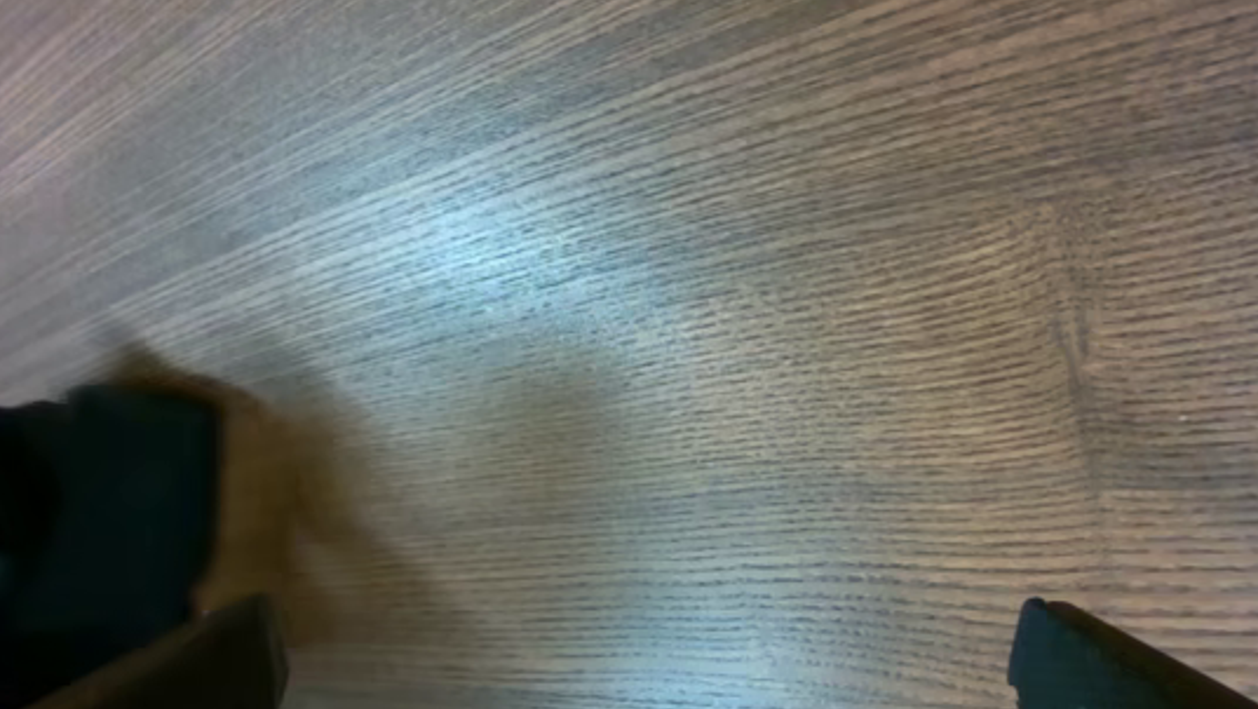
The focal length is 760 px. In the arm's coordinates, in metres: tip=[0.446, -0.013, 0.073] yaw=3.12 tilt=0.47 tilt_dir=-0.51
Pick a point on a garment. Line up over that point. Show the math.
Garment: pixel (38, 520)
Where the gripper would land: (820, 440)
Gap right in the image ≈ -0.237 m
Gap up in the image ≈ -0.049 m
Image right, in the arm's axes = (cos(yaw), sin(yaw)) = (cos(3.12), sin(3.12)) = (-1.000, 0.022)
Image up, in the arm's axes = (-sin(yaw), cos(yaw)) = (-0.022, -1.000)
Move = gap right × image right + gap up × image up = -0.237 × (-1.000, 0.022) + (-0.049) × (-0.022, -1.000) = (0.238, 0.044) m
Target = tip + move = (0.446, -0.013) + (0.238, 0.044) = (0.684, 0.031) m
Distance to move = √(0.238² + 0.044²) = 0.242 m
Lined up to begin with (within 0.02 m)? 0.242 ≥ 0.02, so no
